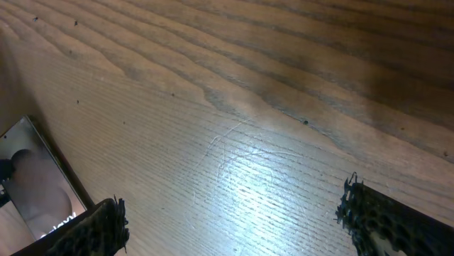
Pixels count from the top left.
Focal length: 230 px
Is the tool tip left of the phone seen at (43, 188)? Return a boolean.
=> false
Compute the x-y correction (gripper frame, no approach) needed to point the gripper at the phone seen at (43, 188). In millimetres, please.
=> left: 215; down: 107
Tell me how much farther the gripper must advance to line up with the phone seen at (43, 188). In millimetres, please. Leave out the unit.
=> 141
